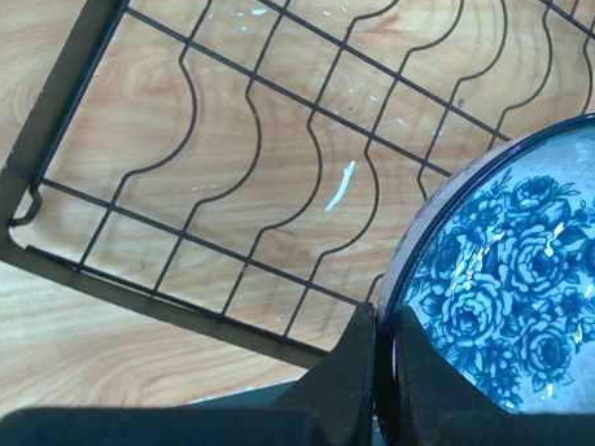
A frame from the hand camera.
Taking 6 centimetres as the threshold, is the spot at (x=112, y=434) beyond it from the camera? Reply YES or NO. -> NO
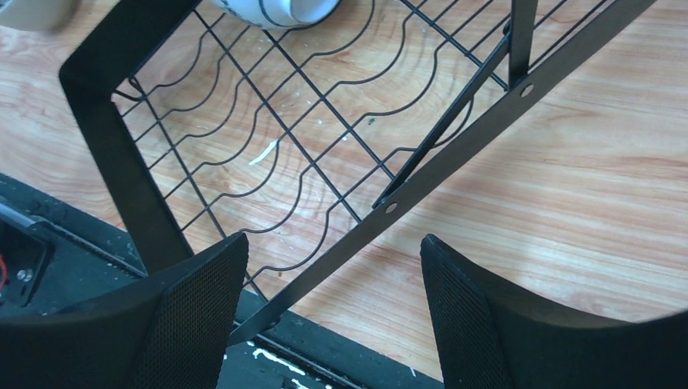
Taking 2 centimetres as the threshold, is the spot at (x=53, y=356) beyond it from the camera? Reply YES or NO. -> YES
